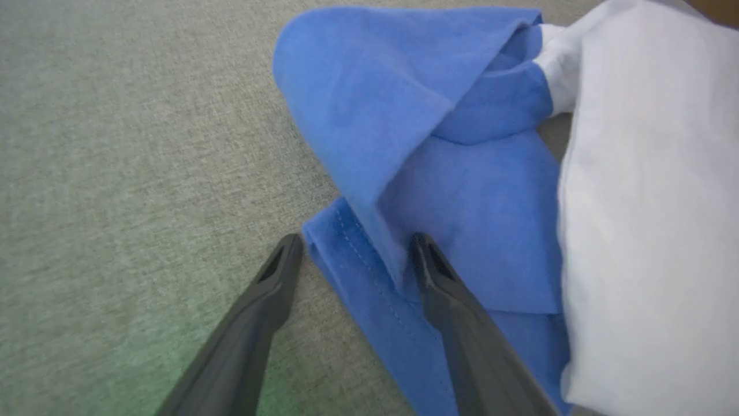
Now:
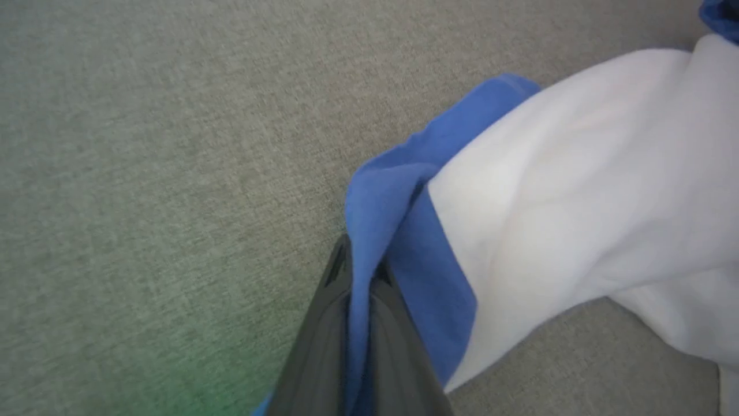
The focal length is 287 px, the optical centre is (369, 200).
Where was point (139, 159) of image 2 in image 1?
[59, 327]
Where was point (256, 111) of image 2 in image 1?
[207, 254]
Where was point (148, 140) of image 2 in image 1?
[71, 300]
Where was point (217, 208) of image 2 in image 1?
[147, 400]
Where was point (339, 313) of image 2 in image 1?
on the gripper
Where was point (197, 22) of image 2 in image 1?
[150, 129]
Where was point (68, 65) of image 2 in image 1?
out of view
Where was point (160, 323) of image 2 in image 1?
out of view
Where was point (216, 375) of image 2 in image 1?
out of view
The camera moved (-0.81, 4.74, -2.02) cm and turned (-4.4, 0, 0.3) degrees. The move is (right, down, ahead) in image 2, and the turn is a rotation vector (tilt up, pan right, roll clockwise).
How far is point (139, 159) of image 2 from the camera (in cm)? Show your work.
Match in image 1: (59, 327)
Lens distortion: too large to triangulate
Depth ≈ 10.3 cm
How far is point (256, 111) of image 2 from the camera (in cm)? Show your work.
Match in image 1: (207, 254)
Lens distortion: small
Without the rotation = (207, 254) rotated by (4.4, 0, -0.3) degrees = (209, 232)
Disparity in y = 232 - 111 = 121 px
Pixels from centre = 232 - 200 = 32 px
Depth = (focal length * move down - pixels from centre * move ahead) / disparity = (287 * 4.74 - 32 * (-2.02)) / 121 = (1360.38 - (-64.64)) / 121 = 1425.02 / 121 = 11.8 cm
